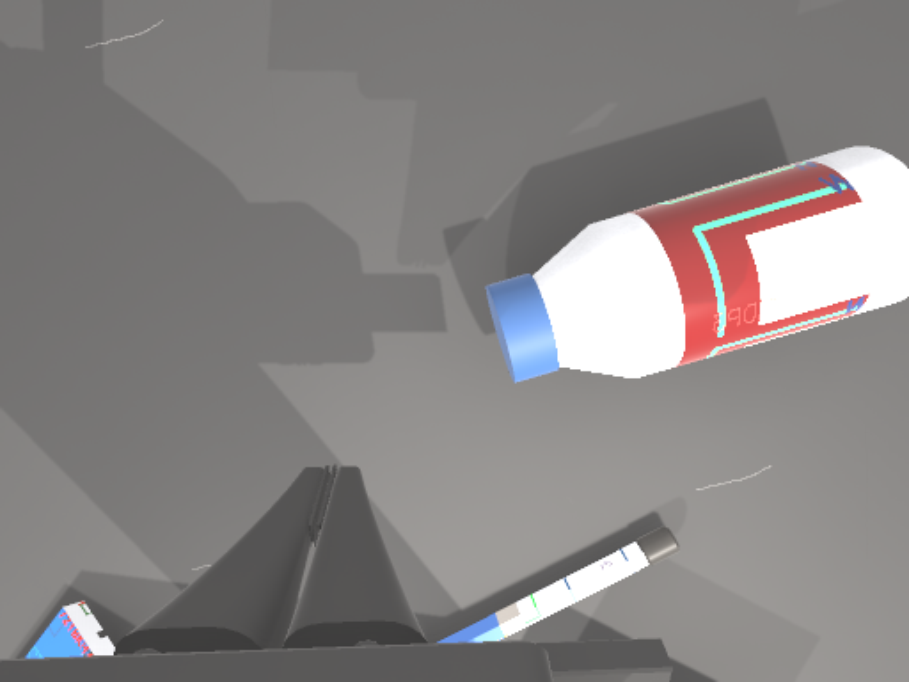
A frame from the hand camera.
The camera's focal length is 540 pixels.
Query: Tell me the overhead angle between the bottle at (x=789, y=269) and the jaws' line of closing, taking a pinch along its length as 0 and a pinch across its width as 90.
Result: About 15°
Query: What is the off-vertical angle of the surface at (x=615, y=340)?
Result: About 55°
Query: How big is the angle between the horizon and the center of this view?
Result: About 86°
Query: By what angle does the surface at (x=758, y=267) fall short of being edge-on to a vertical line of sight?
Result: About 90°
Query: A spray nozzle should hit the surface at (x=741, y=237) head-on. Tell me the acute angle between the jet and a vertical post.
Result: About 21°
